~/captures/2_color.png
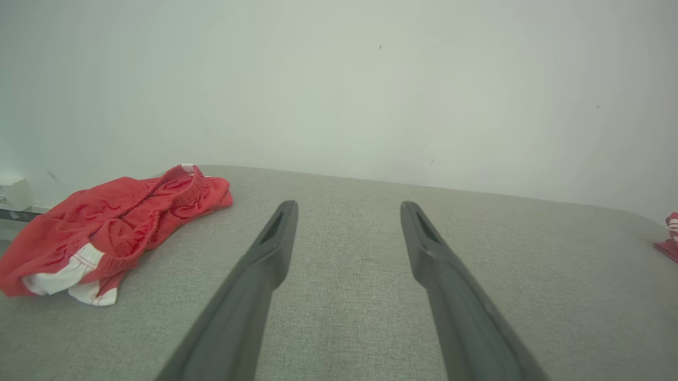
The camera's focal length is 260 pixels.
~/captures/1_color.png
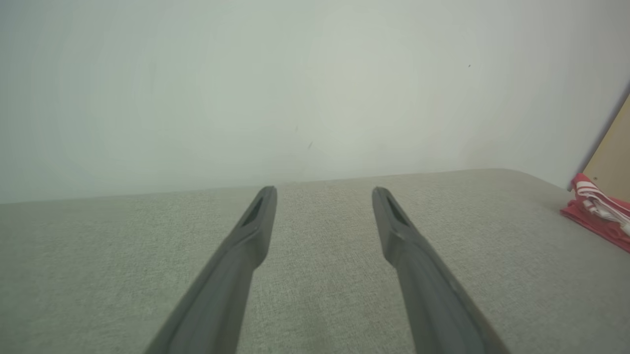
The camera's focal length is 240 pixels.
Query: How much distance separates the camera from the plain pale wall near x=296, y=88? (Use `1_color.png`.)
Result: 45.4 centimetres.
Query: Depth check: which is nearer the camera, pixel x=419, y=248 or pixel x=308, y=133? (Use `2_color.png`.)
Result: Pixel x=419, y=248.
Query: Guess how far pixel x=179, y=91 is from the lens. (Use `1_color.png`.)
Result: 39.0 centimetres.
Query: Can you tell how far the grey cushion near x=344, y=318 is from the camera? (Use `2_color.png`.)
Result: 22.4 centimetres.
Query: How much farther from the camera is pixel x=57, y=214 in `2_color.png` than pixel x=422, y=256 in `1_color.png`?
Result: 18.5 centimetres.
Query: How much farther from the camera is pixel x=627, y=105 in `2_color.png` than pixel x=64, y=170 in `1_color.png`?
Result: 23.4 centimetres.
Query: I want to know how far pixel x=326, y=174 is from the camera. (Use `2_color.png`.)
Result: 68.3 centimetres.
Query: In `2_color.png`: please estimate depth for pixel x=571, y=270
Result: 30.7 centimetres.
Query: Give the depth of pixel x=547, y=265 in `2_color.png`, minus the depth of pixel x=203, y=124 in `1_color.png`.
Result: -11.5 centimetres.
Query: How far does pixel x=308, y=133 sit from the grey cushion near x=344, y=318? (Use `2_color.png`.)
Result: 50.2 centimetres.
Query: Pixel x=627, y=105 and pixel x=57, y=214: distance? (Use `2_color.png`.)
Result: 111.9 centimetres.
